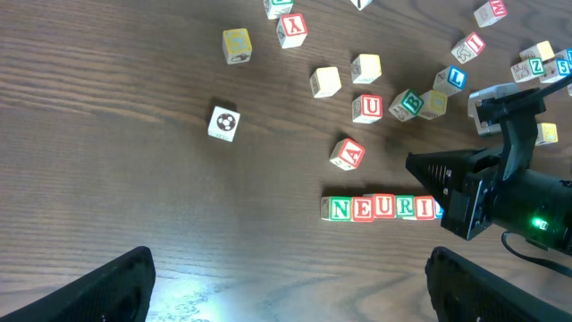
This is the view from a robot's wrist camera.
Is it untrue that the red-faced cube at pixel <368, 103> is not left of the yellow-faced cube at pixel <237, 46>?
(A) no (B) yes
(A) no
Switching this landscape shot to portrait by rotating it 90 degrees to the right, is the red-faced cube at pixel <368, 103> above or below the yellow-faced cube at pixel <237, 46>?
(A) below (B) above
(A) below
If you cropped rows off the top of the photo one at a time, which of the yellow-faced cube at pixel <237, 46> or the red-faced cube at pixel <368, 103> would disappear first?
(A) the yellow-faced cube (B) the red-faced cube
(A) the yellow-faced cube
